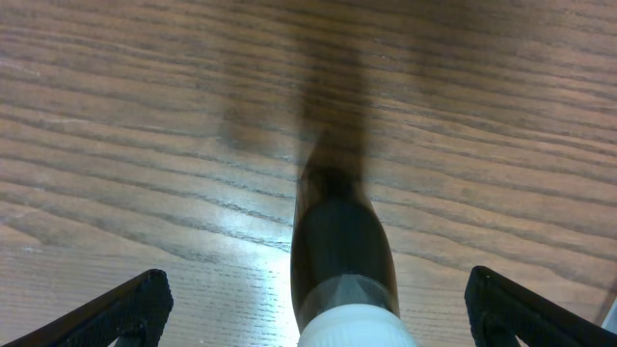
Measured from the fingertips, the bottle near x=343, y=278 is 0.7 inches away.
